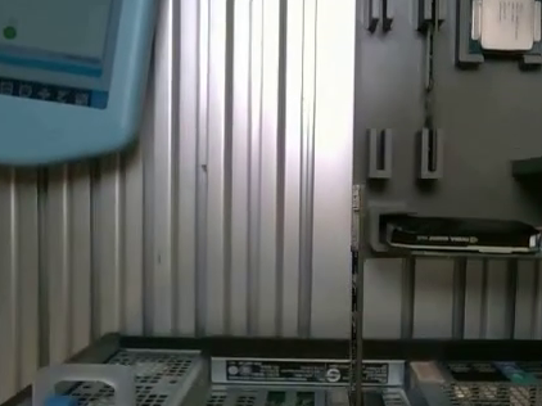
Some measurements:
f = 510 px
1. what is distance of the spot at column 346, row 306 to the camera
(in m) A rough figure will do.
0.38 meters.
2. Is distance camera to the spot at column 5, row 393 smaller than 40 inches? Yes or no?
Yes.
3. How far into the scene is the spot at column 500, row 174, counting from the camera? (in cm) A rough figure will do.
36 centimeters.
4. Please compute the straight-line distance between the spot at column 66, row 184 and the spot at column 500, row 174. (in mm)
325 millimeters.
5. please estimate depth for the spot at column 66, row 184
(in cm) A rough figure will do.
40 centimeters.
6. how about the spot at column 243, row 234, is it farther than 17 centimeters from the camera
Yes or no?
Yes.
